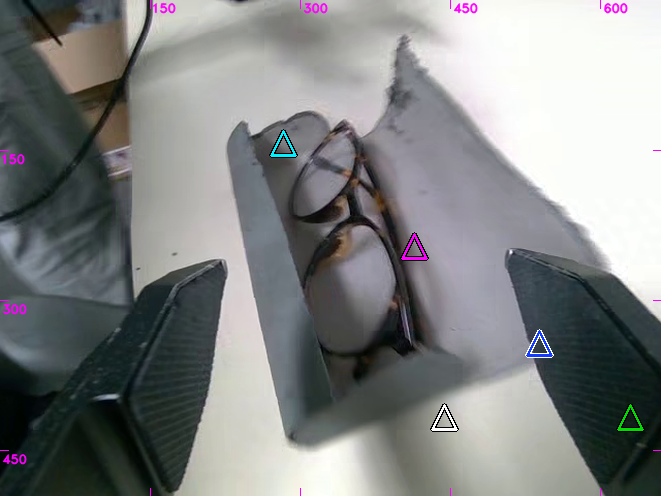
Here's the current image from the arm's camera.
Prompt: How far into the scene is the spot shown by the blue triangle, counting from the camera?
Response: around 0.088 m

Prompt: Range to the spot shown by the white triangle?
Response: around 0.136 m

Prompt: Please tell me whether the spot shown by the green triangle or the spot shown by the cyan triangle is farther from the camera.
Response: the spot shown by the cyan triangle

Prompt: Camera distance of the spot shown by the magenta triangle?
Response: around 0.180 m

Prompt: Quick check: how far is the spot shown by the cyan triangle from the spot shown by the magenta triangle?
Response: around 0.095 m

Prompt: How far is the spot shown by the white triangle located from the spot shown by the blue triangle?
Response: around 0.061 m

